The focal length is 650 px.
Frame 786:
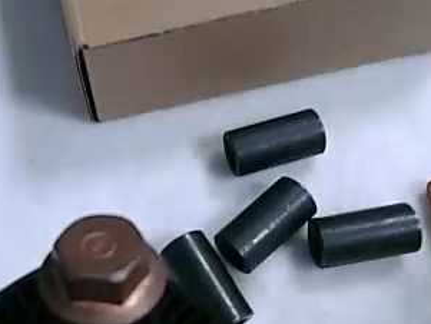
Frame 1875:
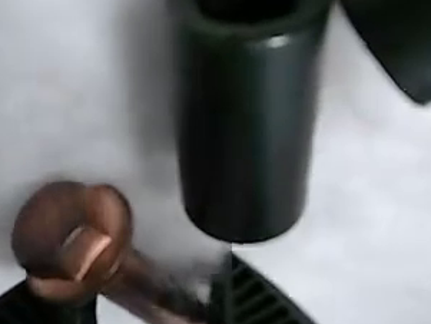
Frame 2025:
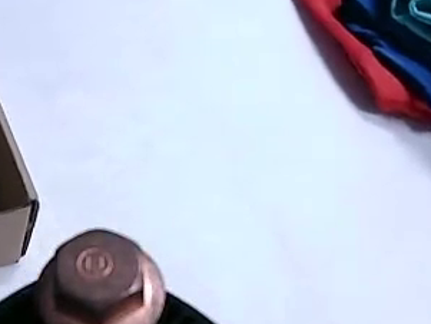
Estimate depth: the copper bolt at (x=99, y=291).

10.9cm from the camera.

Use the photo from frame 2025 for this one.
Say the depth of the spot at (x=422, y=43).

The depth is 47.9cm.

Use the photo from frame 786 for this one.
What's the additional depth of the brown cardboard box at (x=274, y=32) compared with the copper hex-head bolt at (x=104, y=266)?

Looks like 13.4cm.

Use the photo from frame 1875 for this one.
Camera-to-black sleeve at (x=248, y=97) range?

7.3cm or so.

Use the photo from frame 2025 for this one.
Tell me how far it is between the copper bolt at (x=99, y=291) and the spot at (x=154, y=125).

It comes to 30.2cm.

